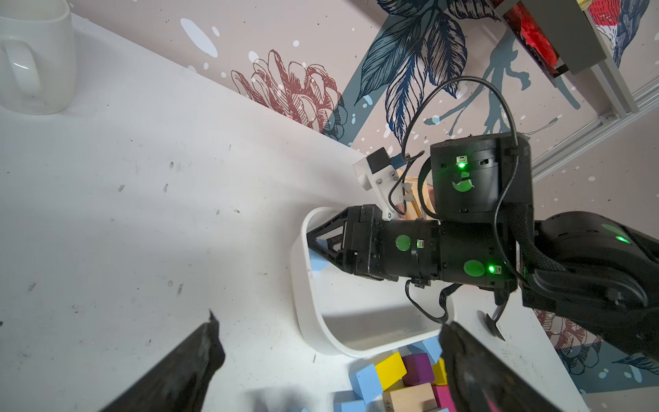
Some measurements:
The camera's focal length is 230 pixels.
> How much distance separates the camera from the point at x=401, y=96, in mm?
The z-distance from the camera to the point at x=401, y=96 is 535 mm.
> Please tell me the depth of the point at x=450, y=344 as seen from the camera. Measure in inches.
Seen from the camera, the point at x=450, y=344 lies at a depth of 3.5 in.
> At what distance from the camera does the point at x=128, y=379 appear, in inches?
The depth of the point at x=128, y=379 is 7.0 in.
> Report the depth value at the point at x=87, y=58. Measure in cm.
The point at x=87, y=58 is at a depth of 31.6 cm.
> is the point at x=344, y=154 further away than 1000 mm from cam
Nope.
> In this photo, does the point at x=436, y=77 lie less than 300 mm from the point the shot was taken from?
Nope.
